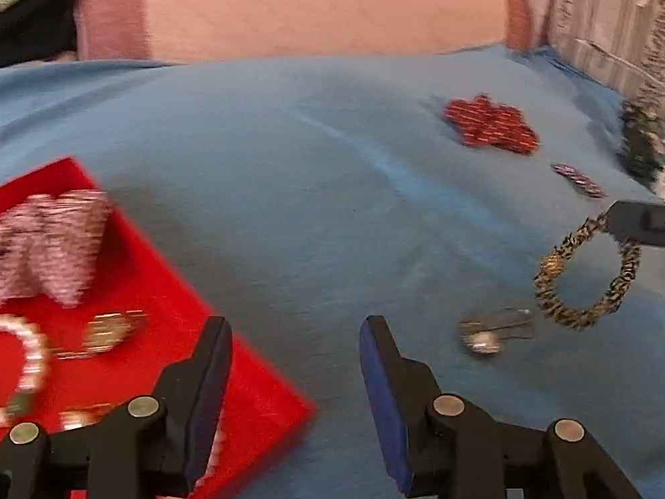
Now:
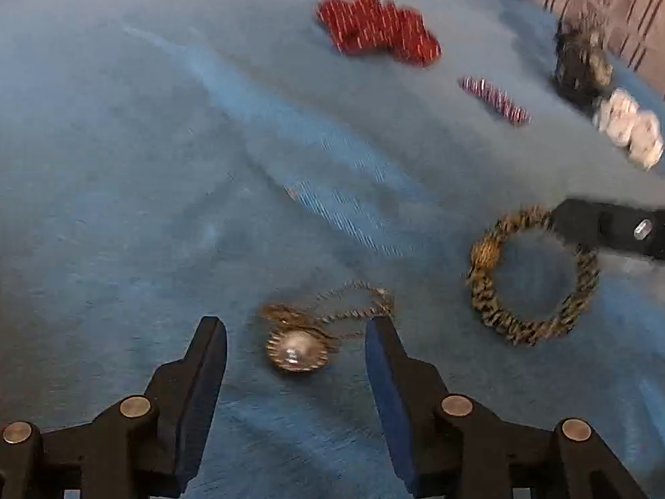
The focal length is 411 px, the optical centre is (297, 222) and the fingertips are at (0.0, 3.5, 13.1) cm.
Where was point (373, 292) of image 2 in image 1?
[516, 312]
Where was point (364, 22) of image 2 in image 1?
[482, 122]
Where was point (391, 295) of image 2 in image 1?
[530, 314]
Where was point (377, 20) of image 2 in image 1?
[491, 120]
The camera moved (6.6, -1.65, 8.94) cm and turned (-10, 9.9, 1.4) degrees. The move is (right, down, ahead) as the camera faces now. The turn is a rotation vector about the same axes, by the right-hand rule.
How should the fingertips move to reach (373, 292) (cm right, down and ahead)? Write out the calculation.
In image 1: (516, 312)
Lens distortion: too large to triangulate
Depth ≈ 16.2 cm
Right of the camera = (x - centre x) × depth / focal length = (373 - 297) × 16.2 / 411 = 3.0 cm
Down from the camera = (y - centre y) × depth / focal length = (292 - 222) × 16.2 / 411 = 2.8 cm
Offset = (right, down, depth) - fingertips = (3.0, 2.8, 16.2) - (0.0, 3.5, 13.1) = (3.0, -0.7, 3.1) cm
Between the fingers? no
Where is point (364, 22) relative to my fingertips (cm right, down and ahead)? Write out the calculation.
In image 1: (482, 122)
Lens distortion: too large to triangulate
Depth ≈ 28.2 cm
Right of the camera ≈ 5.1 cm
Down from the camera ≈ -15.1 cm
Offset = (right, down, depth) - fingertips = (5.1, -15.1, 28.2) - (0.0, 3.5, 13.1) = (5.1, -18.6, 15.1) cm
Between the fingers? no
